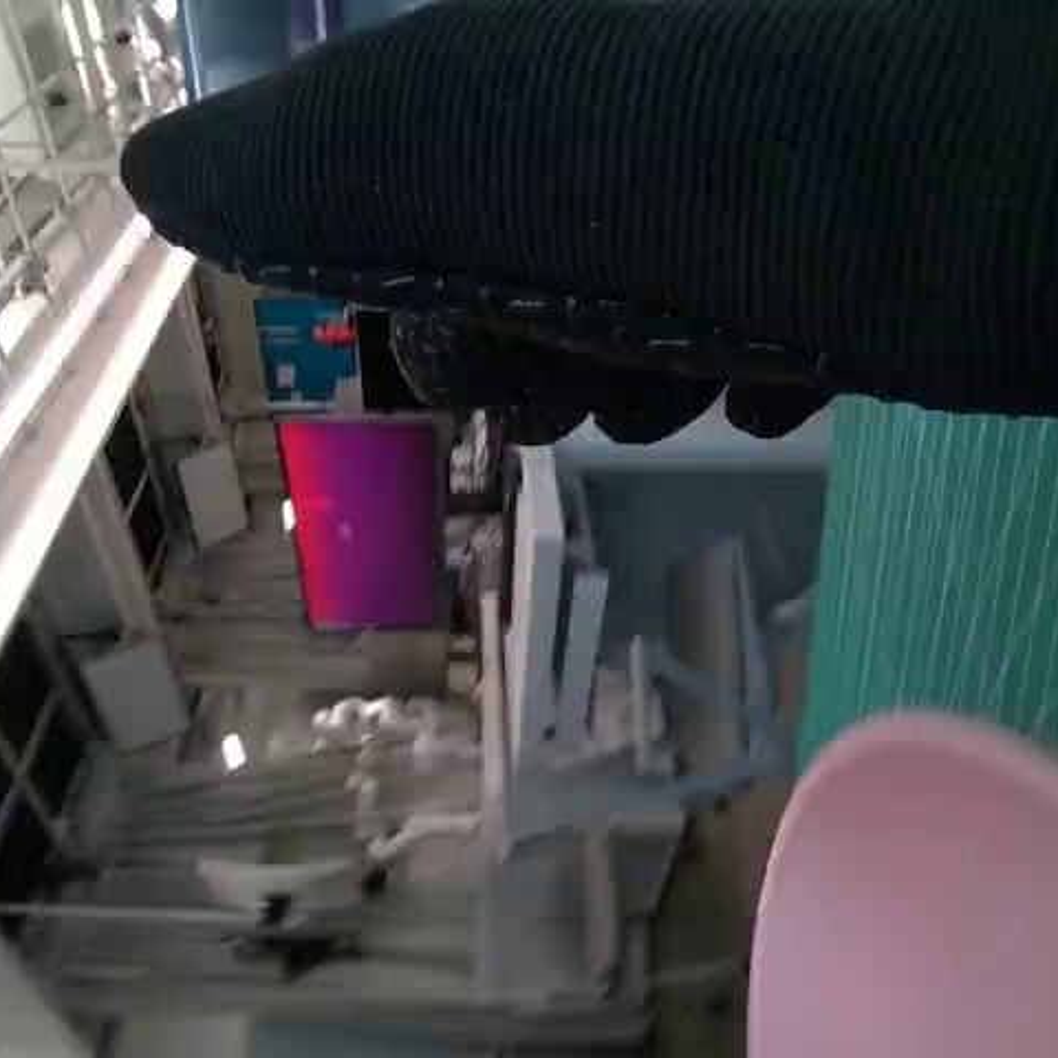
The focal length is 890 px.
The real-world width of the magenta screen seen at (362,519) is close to 1.0ft.
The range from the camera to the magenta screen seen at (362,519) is 6.2ft.
